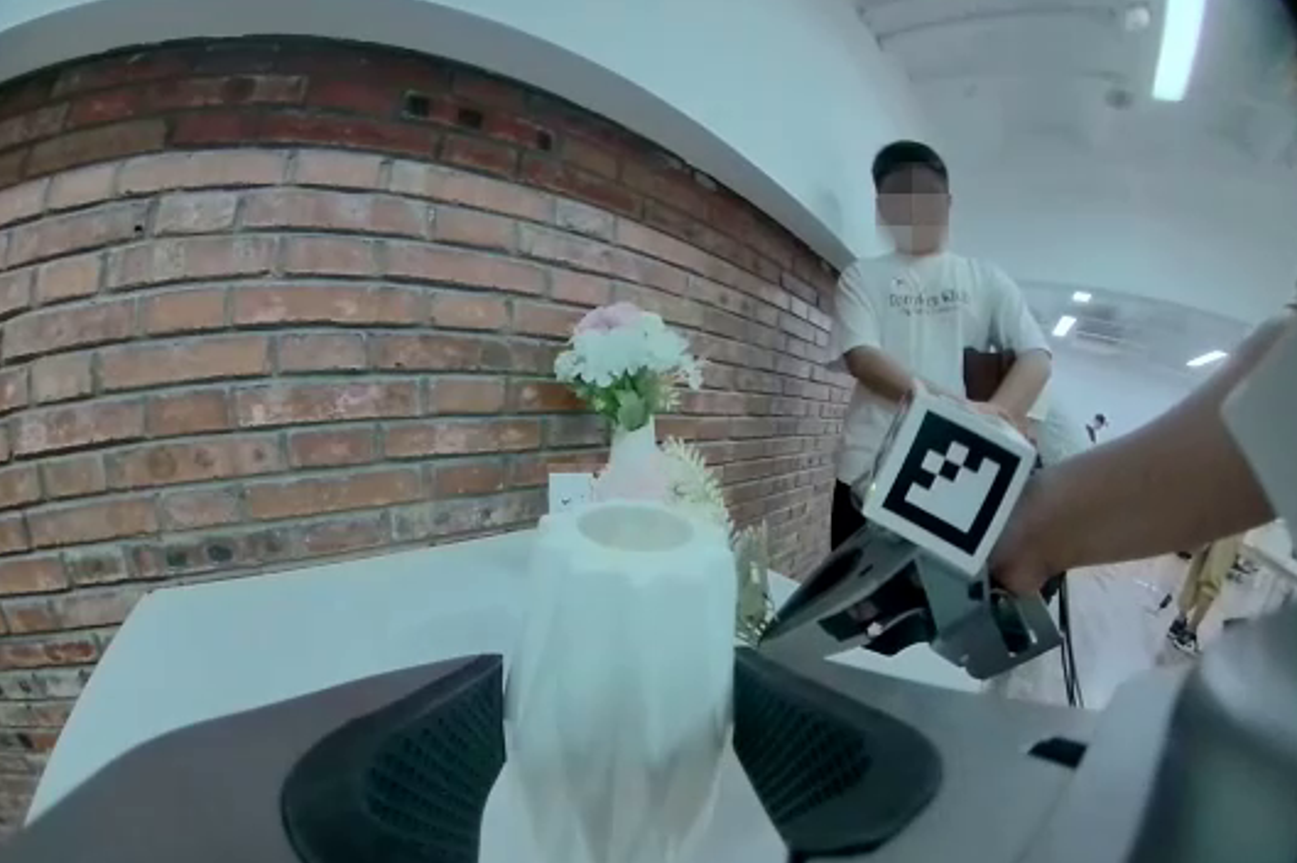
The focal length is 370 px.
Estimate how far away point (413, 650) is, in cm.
30.2
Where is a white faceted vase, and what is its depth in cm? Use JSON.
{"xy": [621, 665], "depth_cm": 7.5}
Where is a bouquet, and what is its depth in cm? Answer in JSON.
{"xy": [628, 364], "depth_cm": 42.9}
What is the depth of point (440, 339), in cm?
44.2
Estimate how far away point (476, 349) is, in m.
0.47
